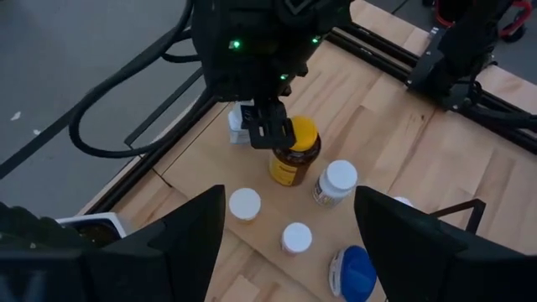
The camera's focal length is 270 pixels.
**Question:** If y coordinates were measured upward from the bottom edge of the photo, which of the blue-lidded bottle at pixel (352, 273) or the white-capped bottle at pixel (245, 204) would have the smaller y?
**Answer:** the blue-lidded bottle

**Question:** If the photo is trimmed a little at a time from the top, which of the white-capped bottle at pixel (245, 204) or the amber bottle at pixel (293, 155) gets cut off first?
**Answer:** the amber bottle

